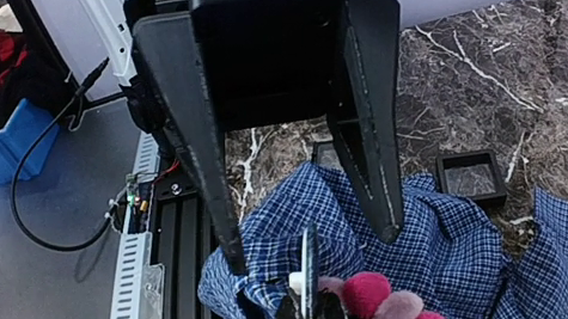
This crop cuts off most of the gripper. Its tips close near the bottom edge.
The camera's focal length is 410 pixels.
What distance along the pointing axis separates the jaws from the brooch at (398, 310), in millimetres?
27
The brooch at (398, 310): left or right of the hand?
right
